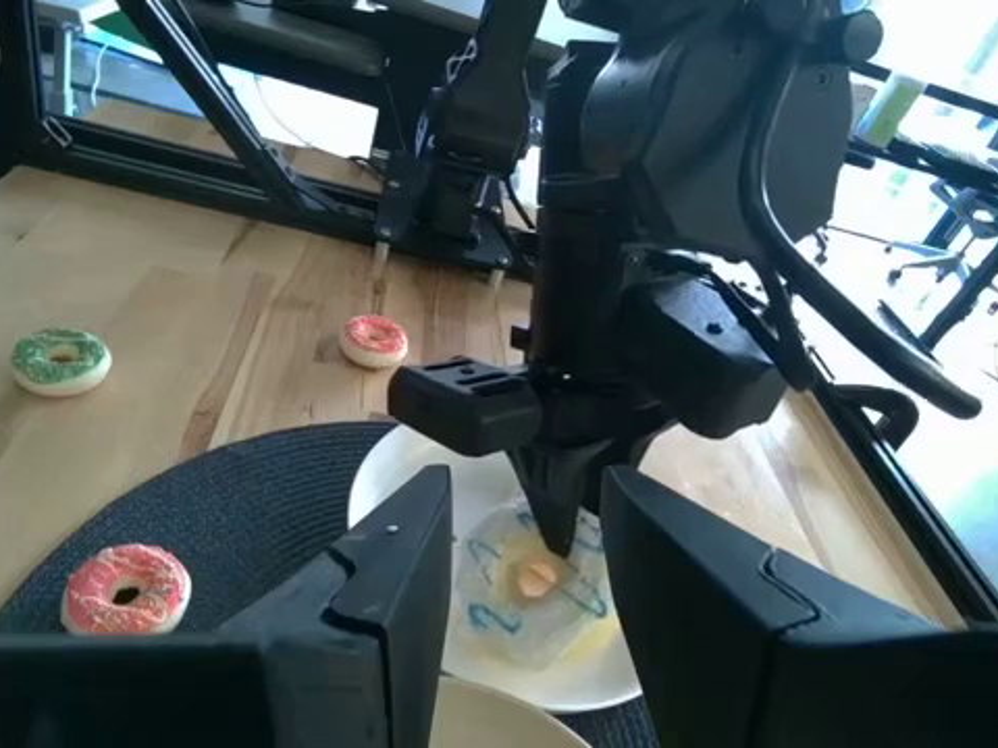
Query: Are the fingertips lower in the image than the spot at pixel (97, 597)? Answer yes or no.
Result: No.
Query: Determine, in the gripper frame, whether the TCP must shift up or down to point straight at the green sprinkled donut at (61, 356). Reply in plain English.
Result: In the gripper frame, pointing straight at the green sprinkled donut at (61, 356) requires the gripper to move down.
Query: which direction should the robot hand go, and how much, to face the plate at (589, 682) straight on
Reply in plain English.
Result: Go 0.042 m to the right and 0.183 m down.
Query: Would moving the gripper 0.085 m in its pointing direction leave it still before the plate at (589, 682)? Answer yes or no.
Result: Yes
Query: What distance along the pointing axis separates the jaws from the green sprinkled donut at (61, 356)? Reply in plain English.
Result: 0.268 m forward.
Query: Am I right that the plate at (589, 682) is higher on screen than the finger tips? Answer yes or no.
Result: No.
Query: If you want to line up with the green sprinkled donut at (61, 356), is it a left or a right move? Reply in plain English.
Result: Left, judging by the image.
